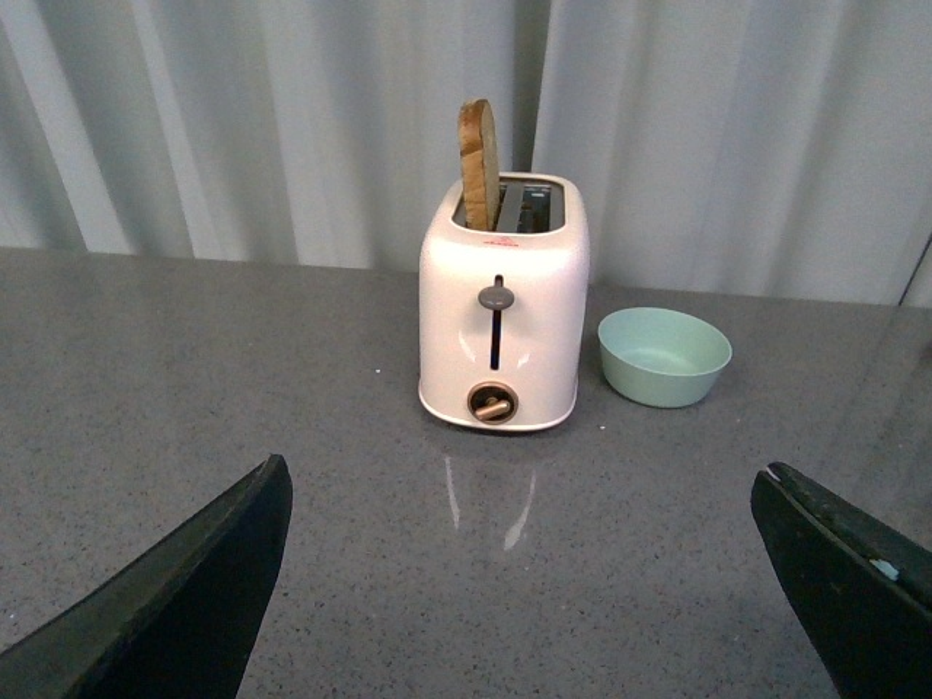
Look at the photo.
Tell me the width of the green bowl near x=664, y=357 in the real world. 11.4 centimetres
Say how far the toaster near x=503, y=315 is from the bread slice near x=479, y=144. 13.2 centimetres
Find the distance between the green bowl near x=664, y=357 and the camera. 58.5 centimetres
